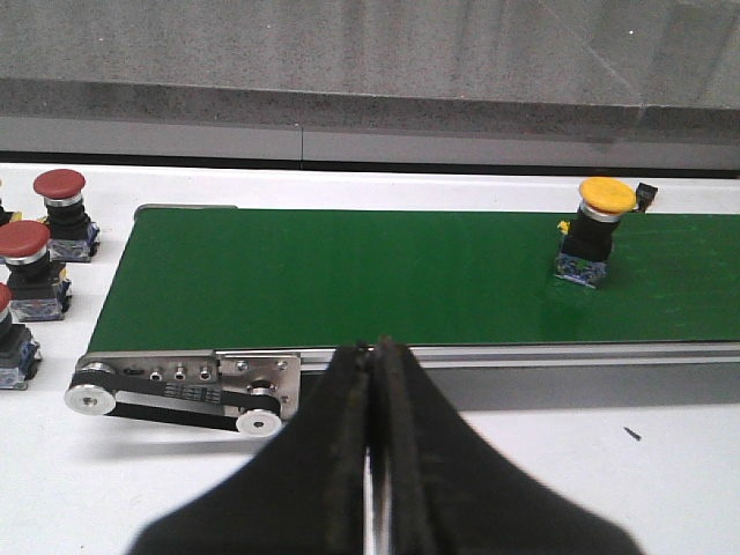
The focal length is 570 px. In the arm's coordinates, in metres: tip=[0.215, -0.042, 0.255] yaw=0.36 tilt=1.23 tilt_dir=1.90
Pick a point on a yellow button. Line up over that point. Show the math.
Yellow button: pixel (596, 226)
Where the gripper would land: below the image
Error right in the image ≈ 0.178 m
Error up in the image ≈ 0.257 m
Image right, in the arm's axes = (cos(yaw), sin(yaw)) = (cos(0.36), sin(0.36)) = (0.936, 0.352)
Image up, in the arm's axes = (-sin(yaw), cos(yaw)) = (-0.352, 0.936)
Move = error right × image right + error up × image up = 0.178 × (0.936, 0.352) + 0.257 × (-0.352, 0.936) = (0.076, 0.303) m
Target = tip + move = (0.215, -0.042) + (0.076, 0.303) = (0.291, 0.261) m
Length of the move = √(0.076² + 0.303²) = 0.312 m
Lined up already (within 0.02 m)? 0.312 ≥ 0.02, so no
